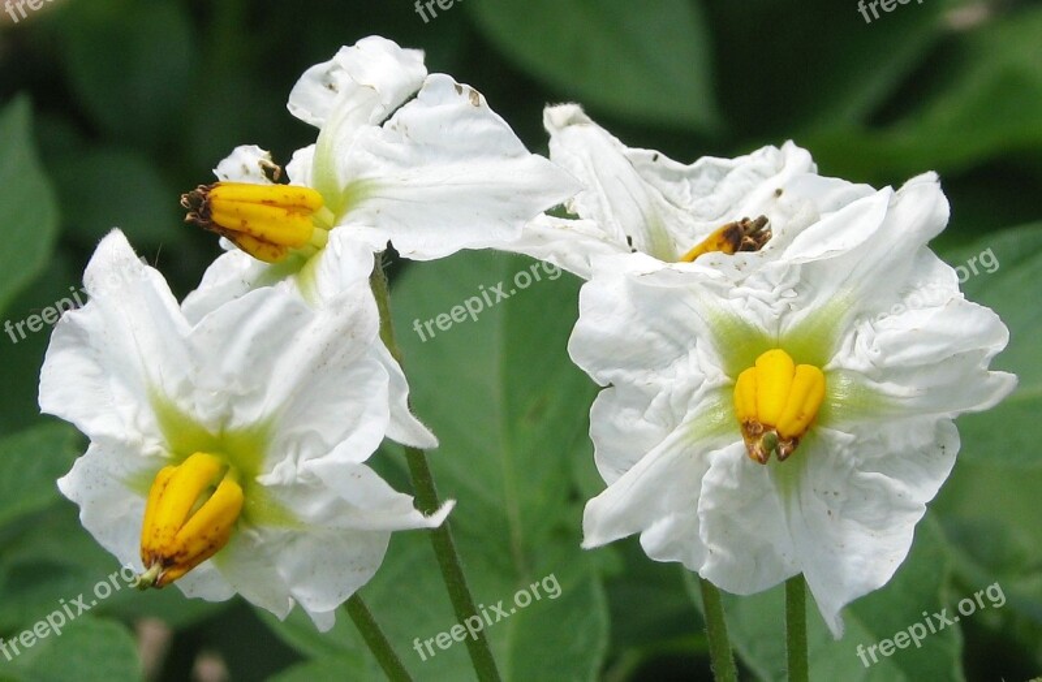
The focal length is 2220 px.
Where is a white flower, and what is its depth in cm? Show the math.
Position in the image: (780, 409)
Opposite edges: (585, 514), (972, 303)
Span in the image = √((972 − 585)² + (514 − 303)²) = 441 px
Actual span ≈ 2.7 cm
Depth = focal length × actual span / span in the image = 2220 × 2.7 / 441 = 13.6 cm
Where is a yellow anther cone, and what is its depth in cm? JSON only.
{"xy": [257, 216], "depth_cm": 14.1}
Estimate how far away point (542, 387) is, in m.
0.184
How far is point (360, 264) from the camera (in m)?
0.138
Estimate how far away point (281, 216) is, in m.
0.142
